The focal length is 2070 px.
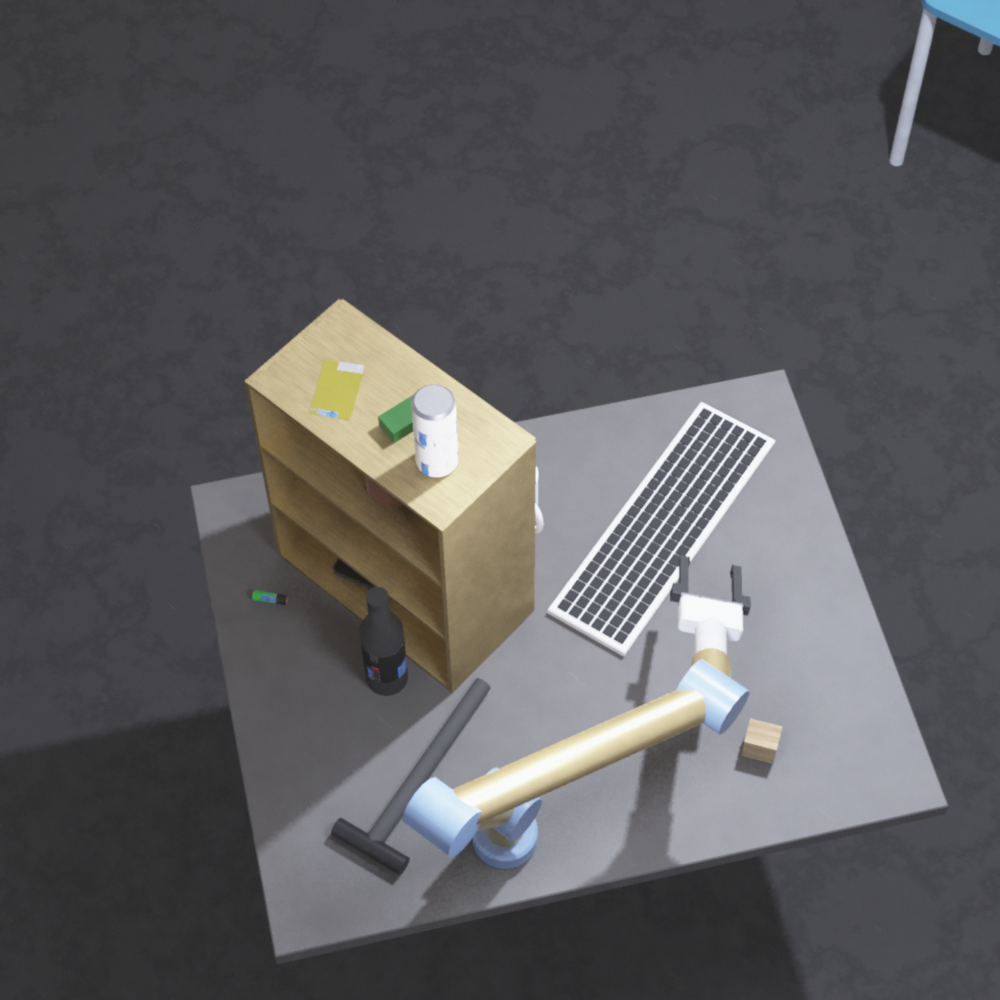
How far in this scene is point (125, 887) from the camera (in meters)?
3.45

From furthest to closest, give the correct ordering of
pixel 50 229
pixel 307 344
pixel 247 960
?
pixel 50 229
pixel 247 960
pixel 307 344

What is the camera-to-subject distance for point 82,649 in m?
3.69

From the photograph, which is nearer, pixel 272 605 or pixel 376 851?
pixel 376 851

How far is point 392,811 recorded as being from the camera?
280.2 centimetres

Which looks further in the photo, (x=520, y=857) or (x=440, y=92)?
(x=440, y=92)

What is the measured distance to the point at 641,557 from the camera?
3.02 m

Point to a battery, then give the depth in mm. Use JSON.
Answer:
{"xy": [270, 597], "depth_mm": 2994}

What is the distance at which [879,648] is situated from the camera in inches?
116.42

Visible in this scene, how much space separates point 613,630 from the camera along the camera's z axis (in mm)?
2957

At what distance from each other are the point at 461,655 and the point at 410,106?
1.84m

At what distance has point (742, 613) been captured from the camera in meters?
2.82

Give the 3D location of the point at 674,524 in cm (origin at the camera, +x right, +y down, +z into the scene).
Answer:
(25.7, 3.6, 305.0)

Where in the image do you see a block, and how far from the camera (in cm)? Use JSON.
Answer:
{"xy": [761, 741], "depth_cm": 283.3}

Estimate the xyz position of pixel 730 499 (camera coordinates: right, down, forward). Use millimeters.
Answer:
(342, -1, 3076)

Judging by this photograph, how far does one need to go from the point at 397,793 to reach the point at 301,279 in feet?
5.16

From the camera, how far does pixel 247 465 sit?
3.89 m

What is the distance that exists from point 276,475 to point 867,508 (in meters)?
1.37

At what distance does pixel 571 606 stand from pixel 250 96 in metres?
1.84
